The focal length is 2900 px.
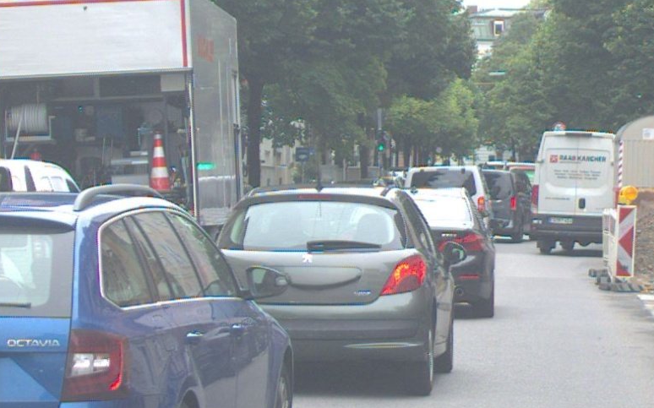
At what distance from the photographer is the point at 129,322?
34.8ft

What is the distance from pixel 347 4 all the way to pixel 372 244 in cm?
3571

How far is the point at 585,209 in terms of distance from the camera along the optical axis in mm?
61882

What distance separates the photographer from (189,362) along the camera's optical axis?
10.7 meters

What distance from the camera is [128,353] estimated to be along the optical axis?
1055 cm

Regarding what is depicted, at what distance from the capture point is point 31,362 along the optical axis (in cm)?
1029

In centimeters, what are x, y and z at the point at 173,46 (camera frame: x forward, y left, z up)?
(3490, 185, 188)

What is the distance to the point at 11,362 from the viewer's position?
1028cm

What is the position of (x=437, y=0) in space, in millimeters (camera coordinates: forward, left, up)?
(65403, -2497, 4574)

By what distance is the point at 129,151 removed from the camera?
37.4 m

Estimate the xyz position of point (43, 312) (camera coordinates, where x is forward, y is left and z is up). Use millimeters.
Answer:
(10306, 1008, -384)

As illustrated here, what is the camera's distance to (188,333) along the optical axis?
436 inches

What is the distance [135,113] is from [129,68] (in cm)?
226

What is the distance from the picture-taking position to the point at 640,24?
6660 cm
